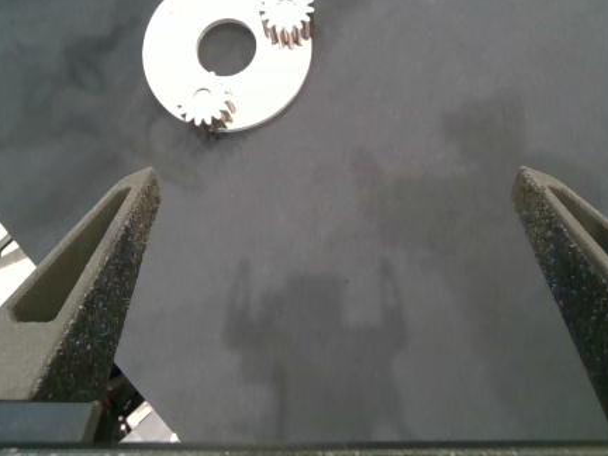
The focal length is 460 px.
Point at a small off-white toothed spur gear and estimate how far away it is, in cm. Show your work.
Position in the image: (289, 7)
Endpoints: (260, 12), (311, 16)
Size in the image = sqrt((311 - 260)^2 + (16 - 12)^2) = 51 px
Real size: about 3.9 cm
Depth = focal length * real size / size in the image = 460 * 3.9 / 51 = 35.2 cm
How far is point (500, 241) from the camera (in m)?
0.34
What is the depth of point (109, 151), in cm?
36.9
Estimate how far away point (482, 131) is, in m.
0.35
